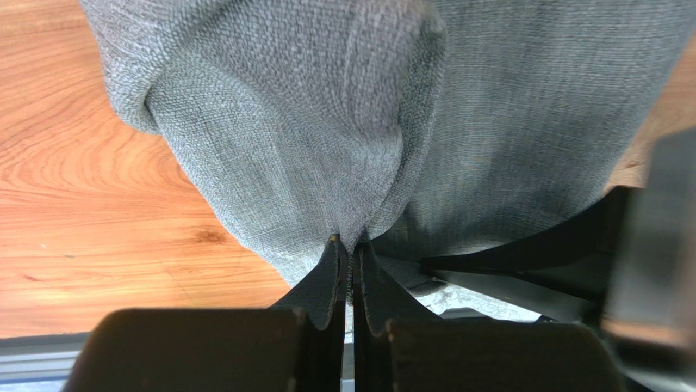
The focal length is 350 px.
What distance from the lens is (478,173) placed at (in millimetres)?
156

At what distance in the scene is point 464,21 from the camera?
11.0 cm

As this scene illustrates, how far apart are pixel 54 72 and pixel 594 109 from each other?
0.194m

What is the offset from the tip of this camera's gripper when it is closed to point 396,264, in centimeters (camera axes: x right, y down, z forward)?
(2.5, 1.7, 4.6)

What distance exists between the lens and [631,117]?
13.3 cm

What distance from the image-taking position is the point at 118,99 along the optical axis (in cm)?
11.8

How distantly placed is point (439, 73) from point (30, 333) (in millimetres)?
374

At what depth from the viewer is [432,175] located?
0.517 ft

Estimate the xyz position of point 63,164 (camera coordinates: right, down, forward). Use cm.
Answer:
(-12.6, -1.5, 15.2)

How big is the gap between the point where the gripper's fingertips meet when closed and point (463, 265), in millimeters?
56

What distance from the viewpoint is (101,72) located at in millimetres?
120

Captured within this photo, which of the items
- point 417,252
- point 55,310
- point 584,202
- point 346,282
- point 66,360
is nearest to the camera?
point 346,282

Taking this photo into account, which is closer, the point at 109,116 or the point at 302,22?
the point at 302,22

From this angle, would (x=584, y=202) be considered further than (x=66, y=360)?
No

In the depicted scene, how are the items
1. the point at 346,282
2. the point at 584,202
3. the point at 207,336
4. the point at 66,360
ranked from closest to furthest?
the point at 207,336 < the point at 346,282 < the point at 584,202 < the point at 66,360

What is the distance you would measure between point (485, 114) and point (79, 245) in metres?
0.222

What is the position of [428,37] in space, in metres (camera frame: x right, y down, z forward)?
(0.022, -0.048, 0.103)

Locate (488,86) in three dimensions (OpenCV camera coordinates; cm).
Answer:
(4.9, -4.1, 12.7)

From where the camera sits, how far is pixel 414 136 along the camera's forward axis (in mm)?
129

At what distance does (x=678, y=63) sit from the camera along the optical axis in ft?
0.407

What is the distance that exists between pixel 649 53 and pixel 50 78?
0.670 feet

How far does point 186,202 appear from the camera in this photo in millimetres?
173

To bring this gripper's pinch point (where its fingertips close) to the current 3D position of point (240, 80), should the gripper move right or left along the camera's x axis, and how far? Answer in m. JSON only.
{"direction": "left", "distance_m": 0.037}

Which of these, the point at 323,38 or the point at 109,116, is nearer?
the point at 323,38

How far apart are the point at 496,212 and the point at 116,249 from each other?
209 mm

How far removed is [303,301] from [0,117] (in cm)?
14.4

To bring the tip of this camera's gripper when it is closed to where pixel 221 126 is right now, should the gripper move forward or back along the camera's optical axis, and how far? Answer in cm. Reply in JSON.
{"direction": "back", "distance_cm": 1.9}
